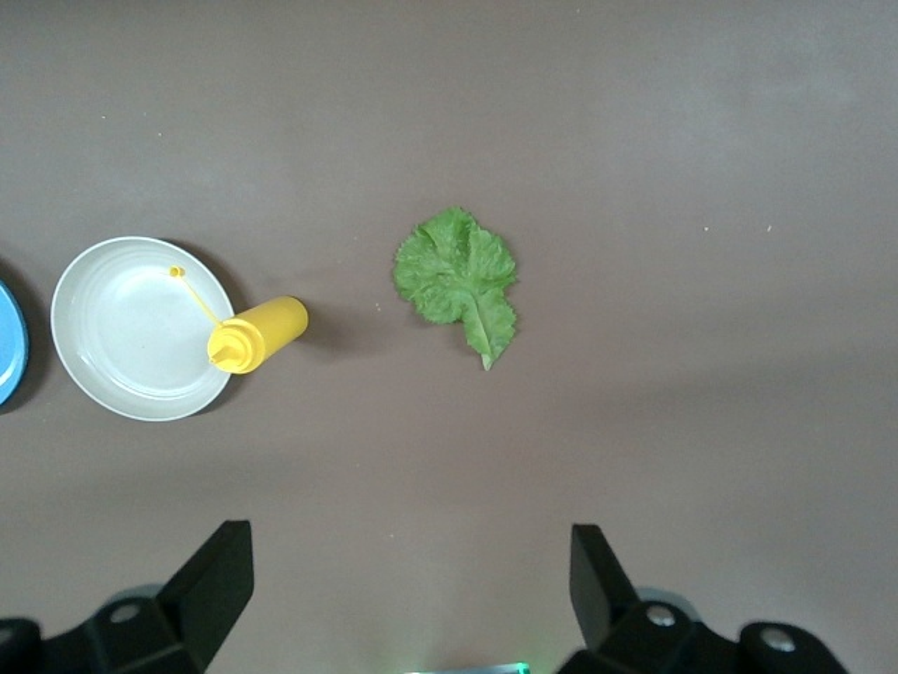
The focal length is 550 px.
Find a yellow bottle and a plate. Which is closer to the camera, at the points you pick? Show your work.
Yellow bottle: at (244, 340), depth ≈ 44.1 cm
Plate: at (132, 330), depth ≈ 59.1 cm
Comparison: 44.1 < 59.1
Closer: yellow bottle
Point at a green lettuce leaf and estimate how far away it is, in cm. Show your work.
Pixel: (453, 270)
Edge pixels: (411, 235), (513, 321)
Apparent size = √((513 - 411)² + (321 - 235)²) = 133 px
Physical size ≈ 13.9 cm
Depth = focal length × physical size / apparent size = 550 × 13.9 / 133 = 57.5 cm
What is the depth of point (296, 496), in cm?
63.4
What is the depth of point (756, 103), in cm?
53.4
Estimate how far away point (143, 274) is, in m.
0.577
